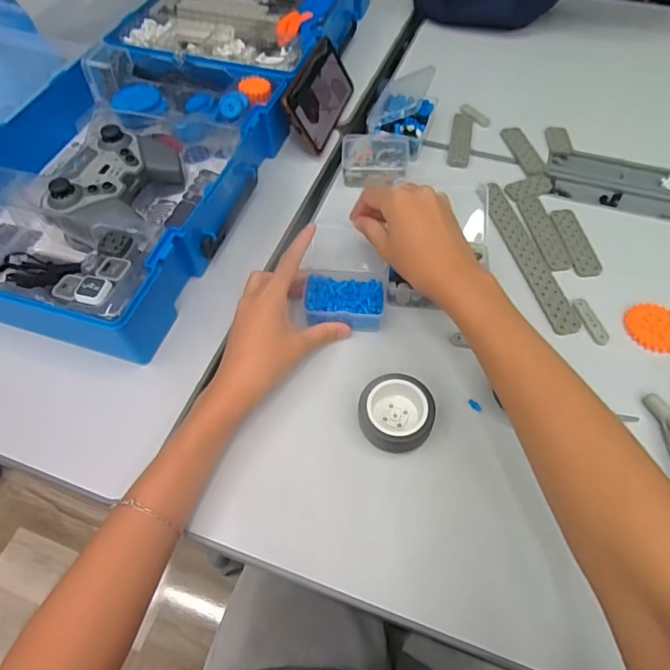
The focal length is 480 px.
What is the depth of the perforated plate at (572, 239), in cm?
49.1
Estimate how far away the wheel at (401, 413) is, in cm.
38.5
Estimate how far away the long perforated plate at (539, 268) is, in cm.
48.5
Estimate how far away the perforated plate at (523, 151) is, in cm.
57.0
